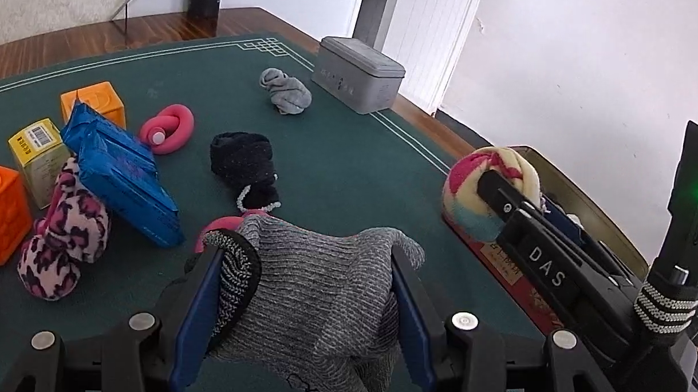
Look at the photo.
Q: If a sideways scanning beam hits the black sock at 244,162 after the sock ball at 470,188, is it travelling toward the right or left?
A: left
Q: Seen from the camera, in which direction would pushing the leopard-print sock at 64,240 sideways never bring it nearer to the small grey sock at 287,91: left or right?
A: left
Q: Cropping slivers off the image's upper edge, which object is lost sooner, the black sock at 244,162 or the grey knitted sock at 322,303?
A: the black sock
Q: Going by the picture, should the black sock at 244,162 be shifted right or left to make it more off-centre?
A: left
Q: Suppose a leash fixed at the camera lets a toy go as far as the small grey sock at 287,91 at most. Could the toy get to the sock ball at 470,188?
A: yes
